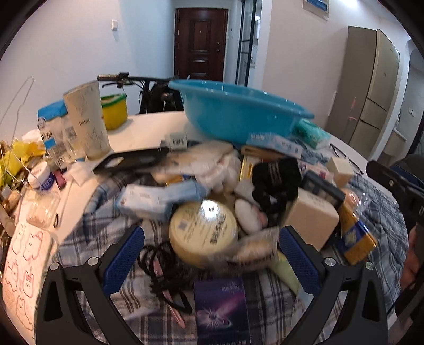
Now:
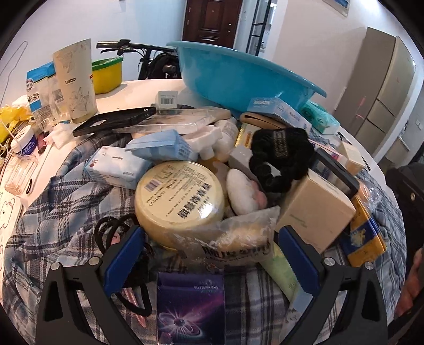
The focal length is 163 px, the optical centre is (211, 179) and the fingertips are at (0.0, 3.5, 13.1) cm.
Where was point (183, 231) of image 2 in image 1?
[213, 254]
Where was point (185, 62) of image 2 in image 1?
[187, 104]
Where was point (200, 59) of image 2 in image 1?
[201, 101]
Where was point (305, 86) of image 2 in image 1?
[294, 115]
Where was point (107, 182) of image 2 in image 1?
[137, 216]
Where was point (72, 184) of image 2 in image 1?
[104, 219]
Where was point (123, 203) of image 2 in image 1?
[156, 234]
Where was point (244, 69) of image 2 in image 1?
[240, 110]
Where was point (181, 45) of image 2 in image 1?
[183, 89]
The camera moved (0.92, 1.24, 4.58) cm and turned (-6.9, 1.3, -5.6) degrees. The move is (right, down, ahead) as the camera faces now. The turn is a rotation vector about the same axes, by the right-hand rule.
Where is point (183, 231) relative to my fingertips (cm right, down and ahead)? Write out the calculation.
In image 1: (213, 254)
Lens distortion: small
With the camera's turn undone = (213, 254) rotated by (6.9, -1.3, 5.6) degrees = (203, 231)
Parallax in x = 203 - 183 = 20 px
Pixels from centre = 203 - 211 = -8 px
Depth = (focal length * move right - pixels from centre * move ahead) / parallax = (163 * 0.92 - (-8) * 4.58) / 20 = (149.96 - (-36.64)) / 20 = 186.6 / 20 = 9.3 cm
Right of the camera: about -1.7 cm
Down from the camera: about 3.2 cm
Offset = (right, down, depth) - fingertips = (-1.7, 3.2, 9.3) - (0.0, 3.5, 13.1) = (-1.7, -0.3, -3.8) cm
Would closing now pinch that exact spot? maybe
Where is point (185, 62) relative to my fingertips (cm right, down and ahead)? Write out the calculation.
In image 1: (187, 104)
Lens distortion: too large to triangulate
Depth: about 22.1 cm
Right of the camera: about -4.5 cm
Down from the camera: about -19.6 cm
Offset = (right, down, depth) - fingertips = (-4.5, -19.6, 22.1) - (0.0, 3.5, 13.1) = (-4.5, -23.1, 9.0) cm
Would closing now pinch that exact spot? no
